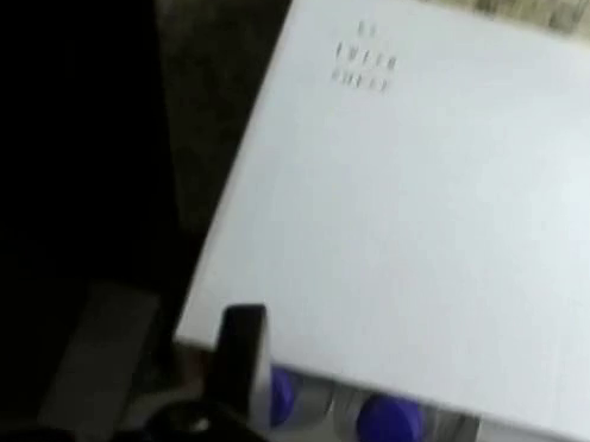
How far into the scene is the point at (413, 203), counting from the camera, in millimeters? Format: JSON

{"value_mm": 455}

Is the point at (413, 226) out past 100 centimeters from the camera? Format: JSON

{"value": false}

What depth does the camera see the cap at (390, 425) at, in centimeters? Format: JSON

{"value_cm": 46.1}

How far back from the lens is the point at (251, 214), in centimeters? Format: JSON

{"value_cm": 44.7}

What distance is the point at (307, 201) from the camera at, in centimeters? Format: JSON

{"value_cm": 45.2}

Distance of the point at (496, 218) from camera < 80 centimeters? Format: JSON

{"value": true}

